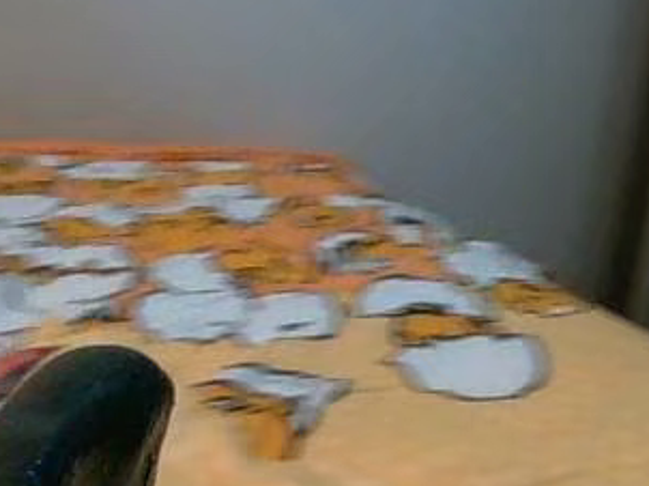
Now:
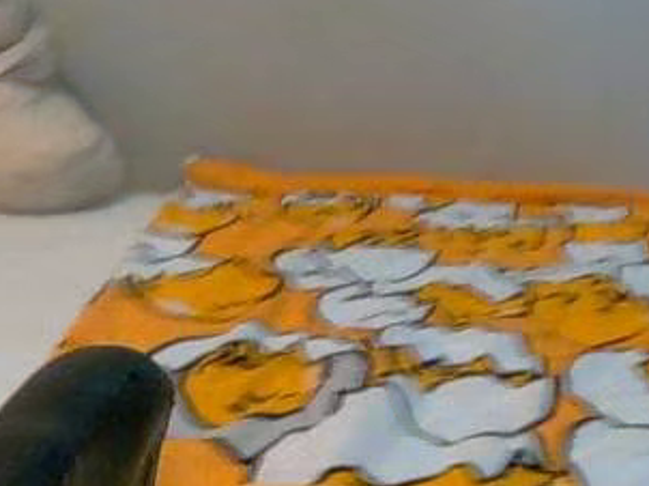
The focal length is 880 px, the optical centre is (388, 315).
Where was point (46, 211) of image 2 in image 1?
out of view
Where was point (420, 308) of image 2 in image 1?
[41, 234]
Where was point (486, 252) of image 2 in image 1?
[113, 195]
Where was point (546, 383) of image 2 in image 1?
[134, 273]
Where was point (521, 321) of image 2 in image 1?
[128, 238]
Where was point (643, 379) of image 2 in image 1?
[210, 266]
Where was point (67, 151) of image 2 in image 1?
out of view
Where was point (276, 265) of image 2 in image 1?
out of view
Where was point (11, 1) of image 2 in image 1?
out of view
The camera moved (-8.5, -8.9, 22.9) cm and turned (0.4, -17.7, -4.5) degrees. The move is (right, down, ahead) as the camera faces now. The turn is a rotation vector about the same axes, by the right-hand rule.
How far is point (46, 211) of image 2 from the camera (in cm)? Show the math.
Match in image 1: out of view, so can't triangulate
Depth ≈ 101.6 cm
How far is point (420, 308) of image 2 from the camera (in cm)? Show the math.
Match in image 1: (41, 234)
Lens distortion: small
Corrected for the turn = (41, 234) rotated by (-0.4, 17.7, 4.5) degrees = (336, 231)
Disparity in x = 336 - 420 = -84 px
Pixels from centre = 336 - 388 = -52 px
Depth = (focal length × move right - pixels from centre × move ahead) / disparity = (880 × (-8.5) - (-52) × 22.9) / (-84) = (-7480 - (-1190.8)) / (-84) = -6289.2 / (-84) = 74.9 cm
